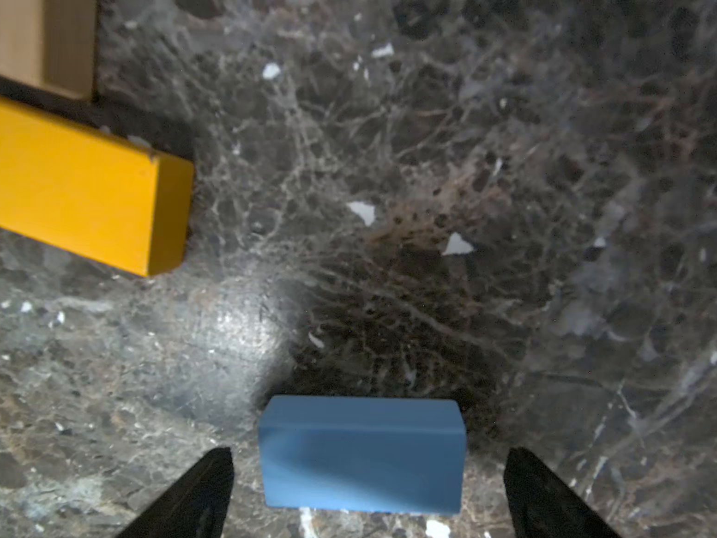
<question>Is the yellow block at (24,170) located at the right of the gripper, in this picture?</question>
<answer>No.</answer>
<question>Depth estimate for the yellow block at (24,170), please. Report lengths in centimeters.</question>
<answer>7.5 centimeters.</answer>
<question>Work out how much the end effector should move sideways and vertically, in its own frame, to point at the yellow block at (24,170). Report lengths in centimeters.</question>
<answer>Left by 8.3 centimeters, up by 7.7 centimeters.</answer>
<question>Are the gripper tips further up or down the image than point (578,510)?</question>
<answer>Up.</answer>
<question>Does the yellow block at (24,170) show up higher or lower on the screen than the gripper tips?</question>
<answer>Higher.</answer>
